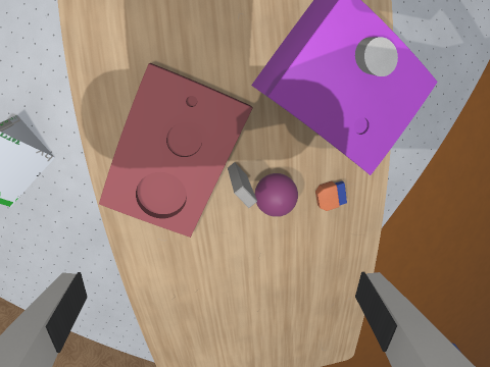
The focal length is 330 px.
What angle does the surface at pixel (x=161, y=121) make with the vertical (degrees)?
90 deg
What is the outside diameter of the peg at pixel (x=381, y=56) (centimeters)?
3 centimeters
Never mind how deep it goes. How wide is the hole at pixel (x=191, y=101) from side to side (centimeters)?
1 centimeter
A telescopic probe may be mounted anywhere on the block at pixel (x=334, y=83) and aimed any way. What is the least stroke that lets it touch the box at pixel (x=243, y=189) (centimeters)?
7 centimeters
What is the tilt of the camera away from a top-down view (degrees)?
25 deg
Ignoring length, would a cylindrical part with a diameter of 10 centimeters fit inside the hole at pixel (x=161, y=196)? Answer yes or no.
no
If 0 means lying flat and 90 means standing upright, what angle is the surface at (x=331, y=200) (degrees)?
0 deg
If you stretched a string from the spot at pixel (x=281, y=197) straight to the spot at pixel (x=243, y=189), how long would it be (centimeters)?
4 centimeters
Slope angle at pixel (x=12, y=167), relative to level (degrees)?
40 deg
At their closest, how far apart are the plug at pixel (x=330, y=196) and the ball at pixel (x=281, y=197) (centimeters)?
3 centimeters
